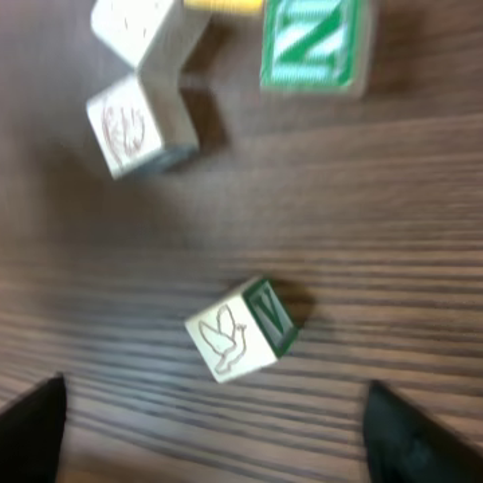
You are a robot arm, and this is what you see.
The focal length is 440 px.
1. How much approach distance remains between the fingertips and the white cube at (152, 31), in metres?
0.101m
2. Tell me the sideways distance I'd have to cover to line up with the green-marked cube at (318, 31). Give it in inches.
1.2in to the right
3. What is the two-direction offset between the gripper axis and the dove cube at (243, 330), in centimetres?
1.1cm to the right, then 2.9cm down
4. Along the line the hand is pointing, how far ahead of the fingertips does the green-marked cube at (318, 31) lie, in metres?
0.075m
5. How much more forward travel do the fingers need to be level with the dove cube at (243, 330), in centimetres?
6.5cm
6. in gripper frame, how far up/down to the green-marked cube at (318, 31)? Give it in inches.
2.9in up
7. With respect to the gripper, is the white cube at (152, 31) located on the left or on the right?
Left
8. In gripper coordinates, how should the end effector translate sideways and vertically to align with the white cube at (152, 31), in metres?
0.023m to the left, then 0.075m up
